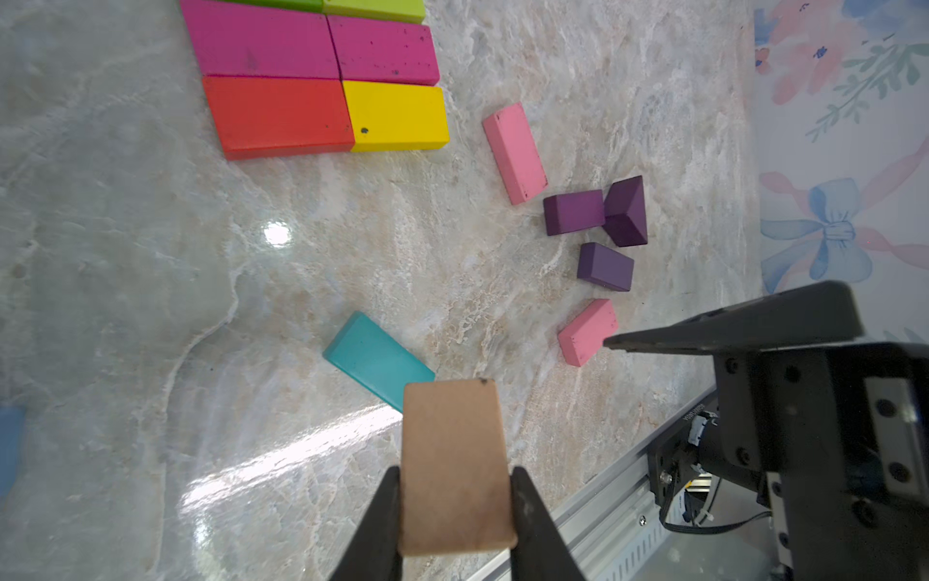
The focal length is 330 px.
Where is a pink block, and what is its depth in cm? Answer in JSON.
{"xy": [508, 129], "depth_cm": 22.5}
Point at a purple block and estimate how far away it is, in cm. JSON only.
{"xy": [572, 210], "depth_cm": 26.3}
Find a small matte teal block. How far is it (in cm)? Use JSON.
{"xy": [363, 349], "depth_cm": 17.8}
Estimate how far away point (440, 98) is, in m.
0.20
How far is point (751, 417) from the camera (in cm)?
15.1
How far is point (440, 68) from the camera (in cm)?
21.3
